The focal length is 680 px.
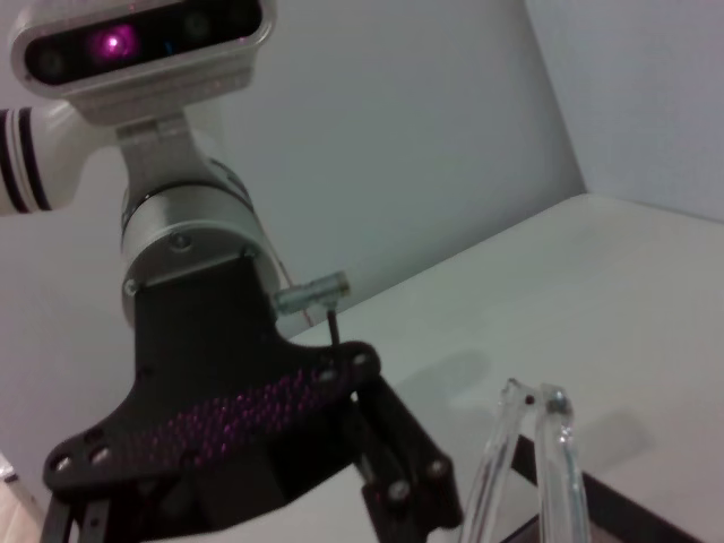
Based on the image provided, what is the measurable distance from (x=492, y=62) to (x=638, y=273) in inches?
10.20

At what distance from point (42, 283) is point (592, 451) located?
1.660 ft

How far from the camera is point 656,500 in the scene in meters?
0.360

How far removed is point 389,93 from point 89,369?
0.401m

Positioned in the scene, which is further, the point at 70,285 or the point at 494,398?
the point at 70,285

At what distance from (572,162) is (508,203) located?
0.083 meters

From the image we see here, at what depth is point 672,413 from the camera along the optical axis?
411 millimetres

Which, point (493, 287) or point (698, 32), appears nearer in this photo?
point (698, 32)

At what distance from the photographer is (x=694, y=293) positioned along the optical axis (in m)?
0.511

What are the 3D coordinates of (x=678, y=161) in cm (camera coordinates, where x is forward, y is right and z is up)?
(59.1, 26.3, 9.6)

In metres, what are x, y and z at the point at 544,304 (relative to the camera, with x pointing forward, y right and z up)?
(0.577, 0.147, -0.027)

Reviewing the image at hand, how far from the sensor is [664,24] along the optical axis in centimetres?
52.3

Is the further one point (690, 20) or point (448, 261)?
point (448, 261)

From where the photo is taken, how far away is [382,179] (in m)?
0.693

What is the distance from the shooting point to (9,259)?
0.630 metres

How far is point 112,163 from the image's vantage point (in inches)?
24.63

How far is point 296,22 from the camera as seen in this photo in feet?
2.050

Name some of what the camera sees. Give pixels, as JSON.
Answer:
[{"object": "glasses", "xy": [558, 464]}]
